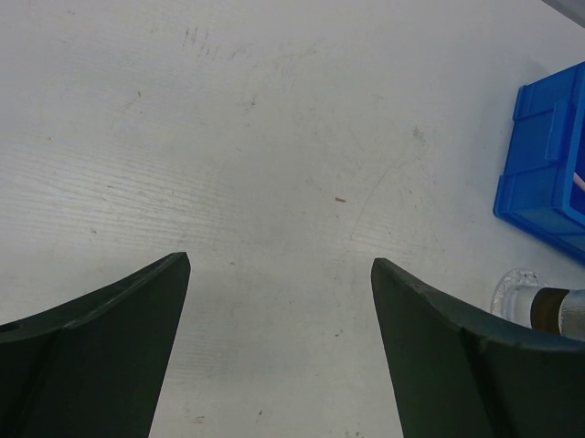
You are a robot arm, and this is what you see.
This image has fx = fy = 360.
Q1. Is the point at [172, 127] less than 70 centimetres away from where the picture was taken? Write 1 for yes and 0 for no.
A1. 1

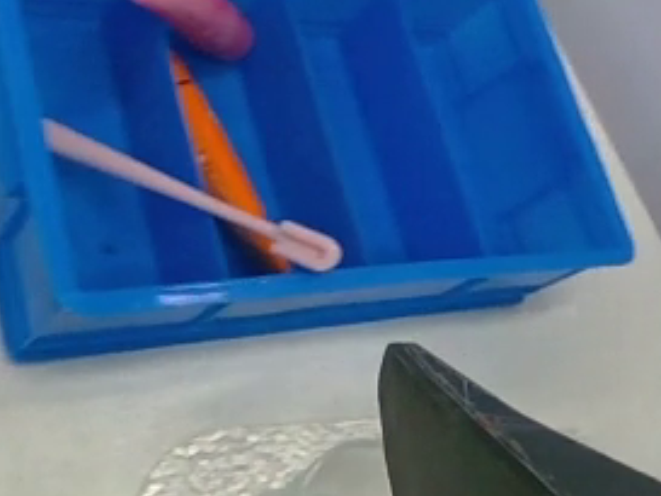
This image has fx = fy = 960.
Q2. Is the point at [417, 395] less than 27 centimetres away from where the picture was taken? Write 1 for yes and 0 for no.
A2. 1

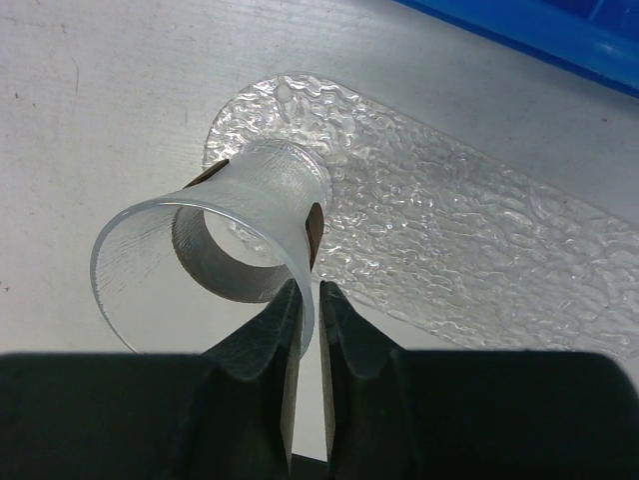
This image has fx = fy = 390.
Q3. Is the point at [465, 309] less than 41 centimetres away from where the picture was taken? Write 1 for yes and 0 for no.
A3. 1

